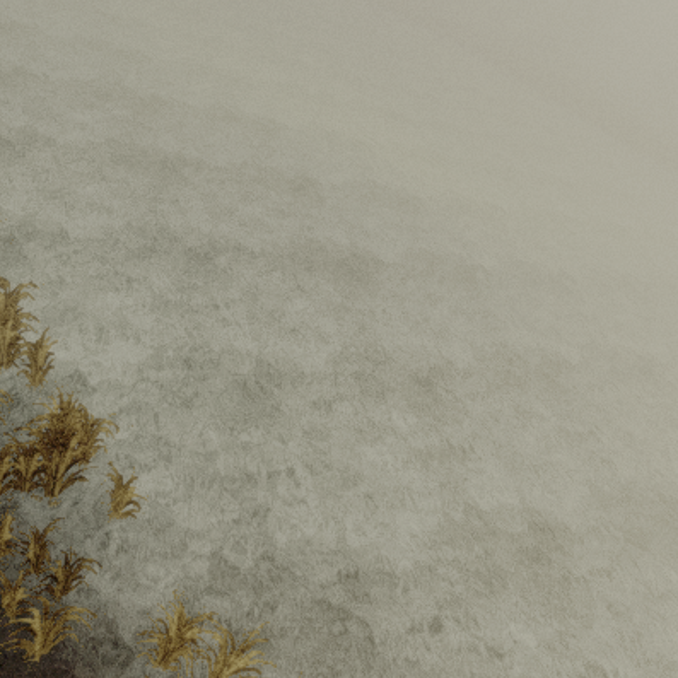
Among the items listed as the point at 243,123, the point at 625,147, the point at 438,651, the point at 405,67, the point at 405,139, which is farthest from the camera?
the point at 625,147

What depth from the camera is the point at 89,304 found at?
40.6ft

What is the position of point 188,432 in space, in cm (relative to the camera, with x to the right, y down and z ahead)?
(-311, 192, 1089)

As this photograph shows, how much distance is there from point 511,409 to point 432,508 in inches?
197

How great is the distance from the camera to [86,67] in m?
22.0

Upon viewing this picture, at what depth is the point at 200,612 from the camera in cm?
851

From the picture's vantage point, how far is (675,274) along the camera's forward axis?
30.5m

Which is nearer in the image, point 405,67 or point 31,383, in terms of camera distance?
point 31,383

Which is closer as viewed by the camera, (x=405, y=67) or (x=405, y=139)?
(x=405, y=139)

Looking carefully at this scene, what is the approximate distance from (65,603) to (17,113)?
1625 cm

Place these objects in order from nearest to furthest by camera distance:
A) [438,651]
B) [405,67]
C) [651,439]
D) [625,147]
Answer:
[438,651], [651,439], [405,67], [625,147]

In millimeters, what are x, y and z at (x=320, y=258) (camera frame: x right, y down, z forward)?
(-699, -2598, 17746)

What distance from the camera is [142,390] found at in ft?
36.8

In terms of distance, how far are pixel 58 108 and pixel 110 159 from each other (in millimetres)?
3502

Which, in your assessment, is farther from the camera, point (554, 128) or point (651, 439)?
point (554, 128)

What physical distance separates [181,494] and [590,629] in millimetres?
8588

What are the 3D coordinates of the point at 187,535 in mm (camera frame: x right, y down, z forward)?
(-2698, 3439, 9321)

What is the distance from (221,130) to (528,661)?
20.6 meters

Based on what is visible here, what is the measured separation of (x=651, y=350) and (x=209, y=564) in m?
19.6

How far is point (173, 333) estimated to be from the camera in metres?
12.8

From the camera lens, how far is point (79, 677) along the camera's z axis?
717 centimetres
